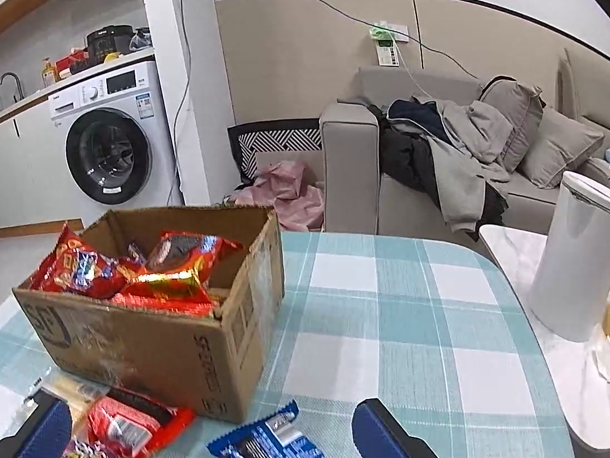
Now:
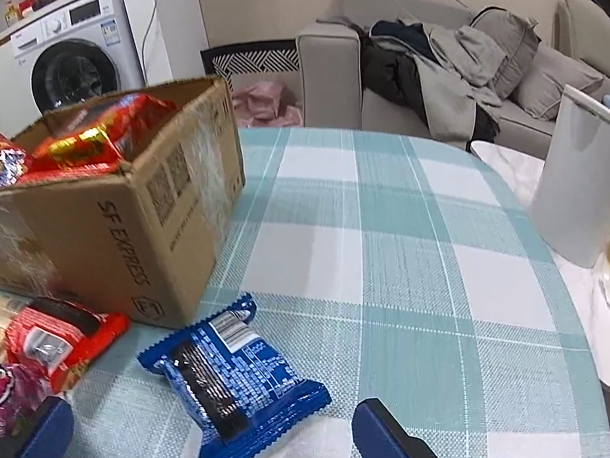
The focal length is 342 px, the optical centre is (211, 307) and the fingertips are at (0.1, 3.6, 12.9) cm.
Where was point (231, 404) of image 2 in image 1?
out of view
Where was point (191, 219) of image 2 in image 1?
[252, 340]
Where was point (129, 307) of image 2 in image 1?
[197, 405]
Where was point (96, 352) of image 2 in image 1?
[169, 439]
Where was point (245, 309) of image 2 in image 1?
[291, 412]
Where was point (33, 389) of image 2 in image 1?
out of view
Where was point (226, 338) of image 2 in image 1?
[278, 435]
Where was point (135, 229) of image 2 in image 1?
[220, 357]
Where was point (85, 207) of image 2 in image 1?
[181, 336]
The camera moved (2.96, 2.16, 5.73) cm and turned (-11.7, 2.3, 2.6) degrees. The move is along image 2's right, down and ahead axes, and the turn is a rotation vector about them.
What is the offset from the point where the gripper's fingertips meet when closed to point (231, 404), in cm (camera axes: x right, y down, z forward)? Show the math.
Match in image 1: out of view, so can't triangulate
Depth ≈ 13.7 cm
Right of the camera = (x - centre x) · depth / focal length = (231 - 211) · 13.7 / 342 = 0.8 cm
Down from the camera = (y - centre y) · depth / focal length = (404 - 307) · 13.7 / 342 = 3.9 cm
From the fingertips = (right, down, depth) - fingertips = (0.8, 3.9, 13.7) - (0.1, 3.6, 12.9) = (0.7, 0.3, 0.8) cm
Between the fingers? maybe
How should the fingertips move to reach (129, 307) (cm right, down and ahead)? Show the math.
Match in image 1: (197, 405)
Lens distortion: small
Corrected for the turn = (197, 405) rotated by (11.7, -2.3, -2.6) degrees = (187, 334)
Shift in x = 187 - 129 = 58 px
Pixels from centre = 187 - 211 = -24 px
Depth = (focal length · move right - pixels from centre · move ahead) / shift = (342 · 2.96 - (-24) · 5.73) / 58 = (1012.32 - (-137.52)) / 58 = 1149.84 / 58 = 19.8 cm
Right of the camera = (x - centre x) · depth / focal length = (129 - 211) · 19.8 / 342 = -4.7 cm
Down from the camera = (y - centre y) · depth / focal length = (307 - 307) · 19.8 / 342 = 0.0 cm
From the fingertips = (right, down, depth) - fingertips = (-4.7, 0.0, 19.8) - (0.1, 3.6, 12.9) = (-4.8, -3.6, 6.9) cm
Between the fingers? no
